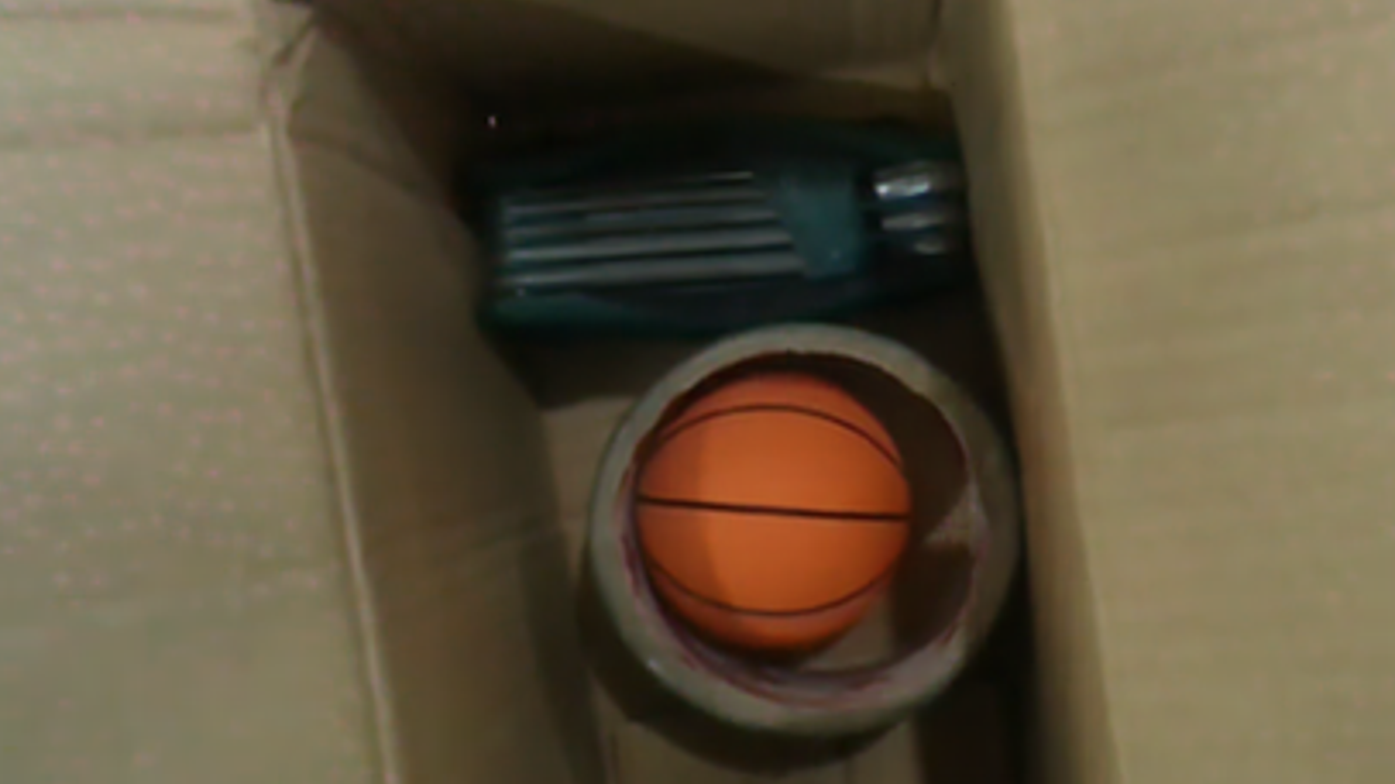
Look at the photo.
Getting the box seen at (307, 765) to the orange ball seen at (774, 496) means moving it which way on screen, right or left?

Right

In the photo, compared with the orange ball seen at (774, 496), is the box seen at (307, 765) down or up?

Down

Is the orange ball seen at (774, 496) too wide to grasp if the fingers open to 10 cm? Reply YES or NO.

NO

